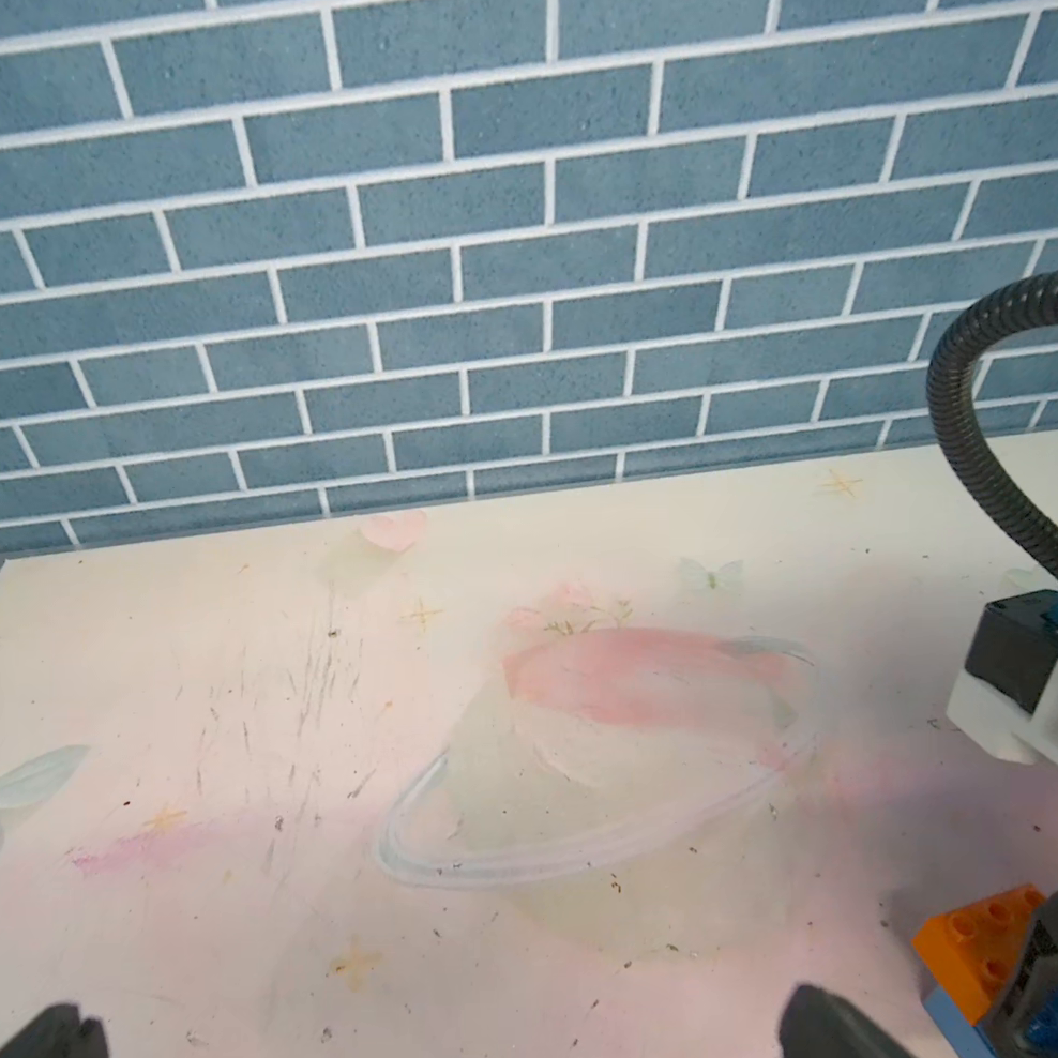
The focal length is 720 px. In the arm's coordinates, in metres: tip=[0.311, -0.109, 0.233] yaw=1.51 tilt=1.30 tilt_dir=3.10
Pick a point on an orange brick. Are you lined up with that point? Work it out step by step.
Orange brick: at (973, 937)
Going straight down, the gripper lands: below the picture
Error right in the picture ≈ 0.187 m
Error up in the picture ≈ 0.084 m
Picture right, in the arm's axes = (cos(yaw), sin(yaw)) = (cos(1.51), sin(1.51)) = (0.061, 0.998)
Picture up, in the arm's axes = (-sin(yaw), cos(yaw)) = (-0.998, 0.061)
Move = error right × picture right + error up × picture up = 0.187 × (0.061, 0.998) + 0.084 × (-0.998, 0.061) = (-0.072, 0.192) m
New position = tip + move = (0.311, -0.109) + (-0.072, 0.192) = (0.239, 0.083) m
Length of the move = √((-0.072)² + 0.192²) = 0.205 m
Lined up (within 0.02 m)? 0.205 ≥ 0.02, so no
